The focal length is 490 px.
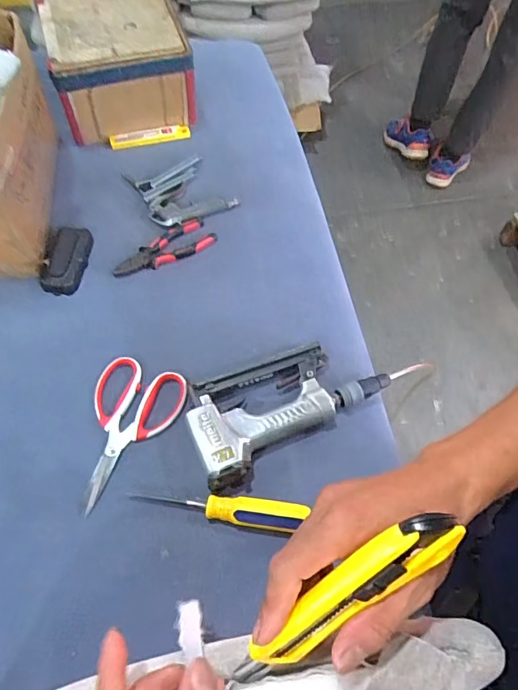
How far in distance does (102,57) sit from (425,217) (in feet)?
4.591

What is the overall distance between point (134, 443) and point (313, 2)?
1.712 m

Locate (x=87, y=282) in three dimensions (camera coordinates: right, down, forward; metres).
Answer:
(-0.238, -0.086, 0.670)

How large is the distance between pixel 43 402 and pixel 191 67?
562 millimetres

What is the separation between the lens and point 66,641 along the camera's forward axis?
0.454 metres

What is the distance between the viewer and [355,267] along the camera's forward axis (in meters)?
1.691

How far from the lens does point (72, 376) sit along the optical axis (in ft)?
1.979

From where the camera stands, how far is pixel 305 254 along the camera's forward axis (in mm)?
751

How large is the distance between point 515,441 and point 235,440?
11.93 inches

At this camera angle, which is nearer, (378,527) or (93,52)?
(378,527)

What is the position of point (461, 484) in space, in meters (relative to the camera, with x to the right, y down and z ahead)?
(0.123, 0.085, 0.299)

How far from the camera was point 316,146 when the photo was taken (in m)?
2.034

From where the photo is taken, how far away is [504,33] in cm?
149.1

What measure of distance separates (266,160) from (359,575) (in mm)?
726

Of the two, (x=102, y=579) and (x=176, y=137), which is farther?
(x=176, y=137)

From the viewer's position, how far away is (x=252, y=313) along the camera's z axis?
69.3 cm

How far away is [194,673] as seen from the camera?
25.6 centimetres

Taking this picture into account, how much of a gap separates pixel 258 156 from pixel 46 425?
55.9 cm

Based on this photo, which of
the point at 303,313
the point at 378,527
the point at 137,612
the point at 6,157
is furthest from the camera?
the point at 303,313

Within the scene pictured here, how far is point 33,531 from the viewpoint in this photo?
51.1 cm

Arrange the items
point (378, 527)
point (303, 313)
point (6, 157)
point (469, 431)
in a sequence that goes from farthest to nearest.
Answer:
point (303, 313) > point (6, 157) > point (469, 431) > point (378, 527)

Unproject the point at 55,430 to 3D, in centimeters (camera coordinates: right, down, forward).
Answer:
(-24.2, 10.2, 57.0)

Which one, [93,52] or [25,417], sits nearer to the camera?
[25,417]
